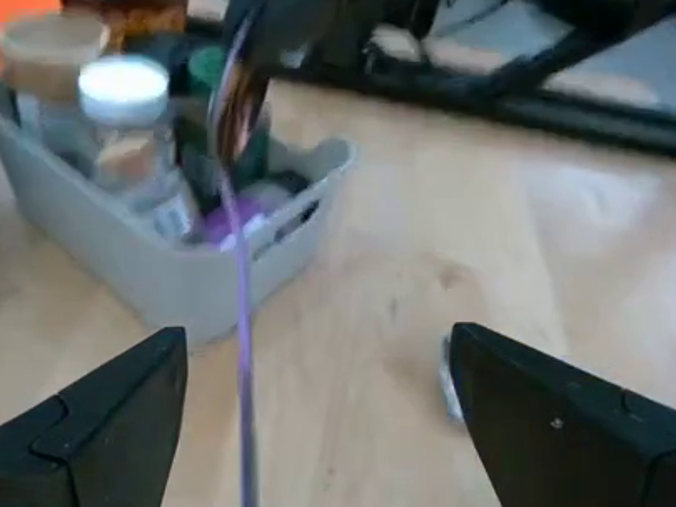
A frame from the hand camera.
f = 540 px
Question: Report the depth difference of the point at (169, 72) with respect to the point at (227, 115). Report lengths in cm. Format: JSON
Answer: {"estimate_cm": 13.2}

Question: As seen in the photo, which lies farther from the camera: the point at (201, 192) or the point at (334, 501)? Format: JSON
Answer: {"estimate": "point at (201, 192)"}

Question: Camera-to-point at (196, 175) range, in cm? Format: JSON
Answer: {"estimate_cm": 30.7}

